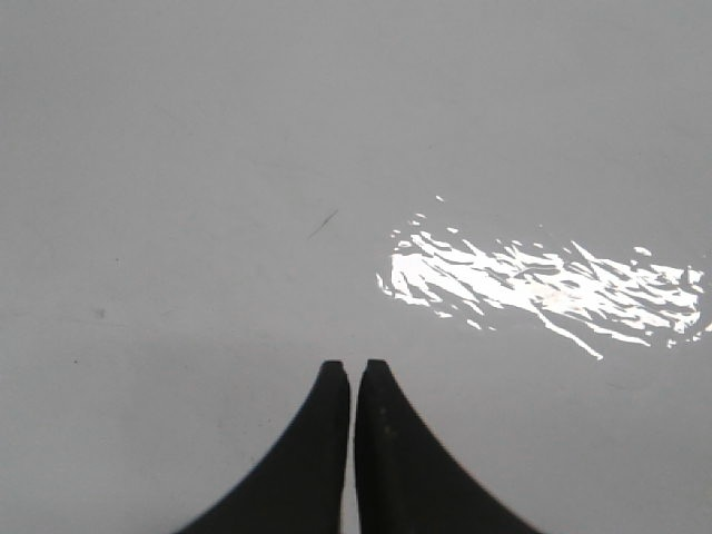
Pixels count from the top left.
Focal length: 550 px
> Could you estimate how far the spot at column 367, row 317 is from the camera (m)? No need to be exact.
Estimated at 0.21 metres.
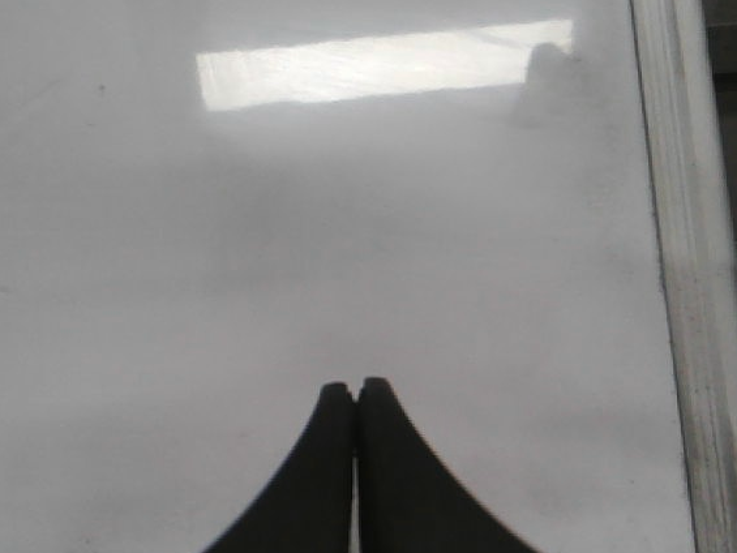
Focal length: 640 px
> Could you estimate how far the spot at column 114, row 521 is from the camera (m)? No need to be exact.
Estimated at 0.19 metres.
